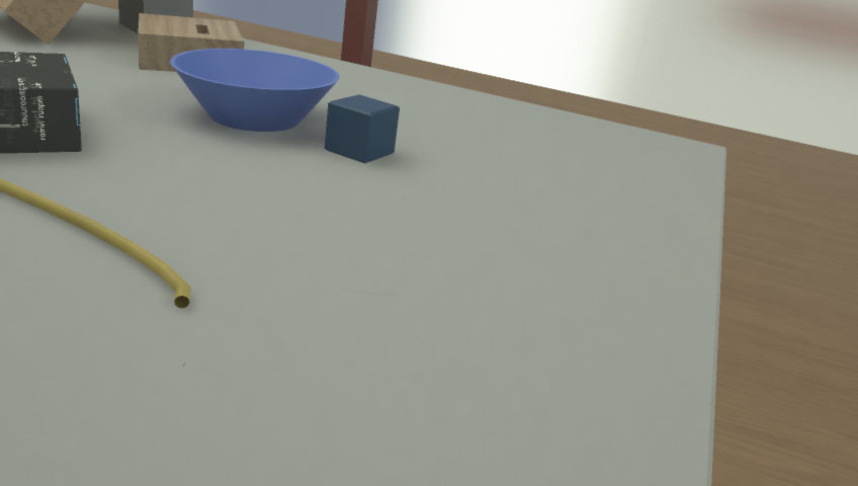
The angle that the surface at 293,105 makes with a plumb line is 36°.
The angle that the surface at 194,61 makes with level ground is 55°.
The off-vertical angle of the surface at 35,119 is 0°.
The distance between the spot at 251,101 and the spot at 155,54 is 0.174 m.
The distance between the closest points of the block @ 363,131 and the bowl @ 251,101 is 0.017 m.
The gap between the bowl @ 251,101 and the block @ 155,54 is 0.063 m.
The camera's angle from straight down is 65°.
